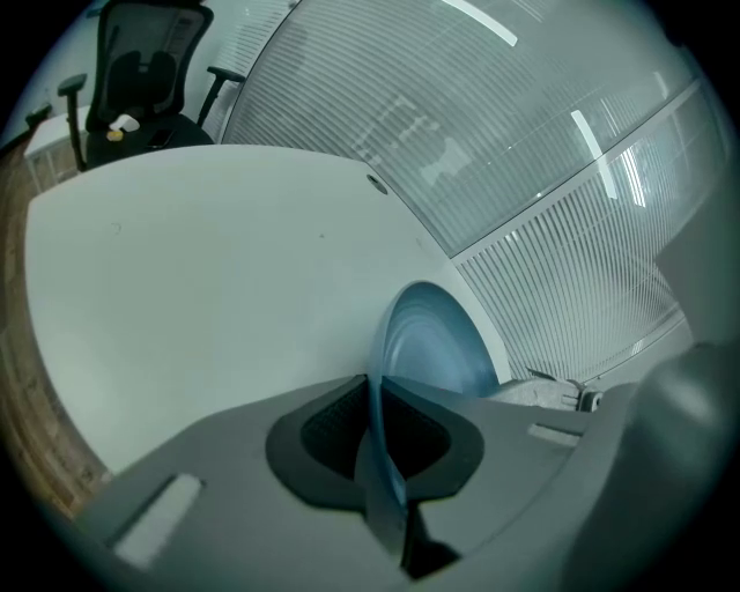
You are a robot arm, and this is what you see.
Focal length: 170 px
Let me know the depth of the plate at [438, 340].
8.4 inches
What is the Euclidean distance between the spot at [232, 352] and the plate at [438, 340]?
8.4 inches
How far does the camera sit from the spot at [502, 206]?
15.6 inches
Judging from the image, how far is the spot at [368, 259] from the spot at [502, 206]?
18.7 inches
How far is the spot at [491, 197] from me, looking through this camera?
15.5 inches
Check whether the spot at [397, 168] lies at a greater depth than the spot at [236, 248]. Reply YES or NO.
YES
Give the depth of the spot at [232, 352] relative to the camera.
3.0 inches
